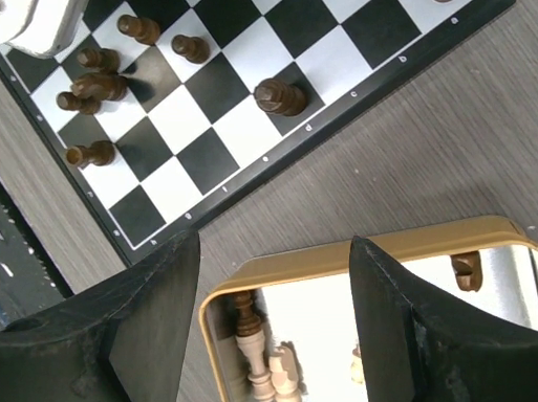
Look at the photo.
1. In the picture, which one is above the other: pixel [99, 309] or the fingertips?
the fingertips
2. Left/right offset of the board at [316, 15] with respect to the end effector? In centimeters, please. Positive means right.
2.2
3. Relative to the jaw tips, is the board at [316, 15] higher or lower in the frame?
higher
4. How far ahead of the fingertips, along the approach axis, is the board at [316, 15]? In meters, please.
0.156
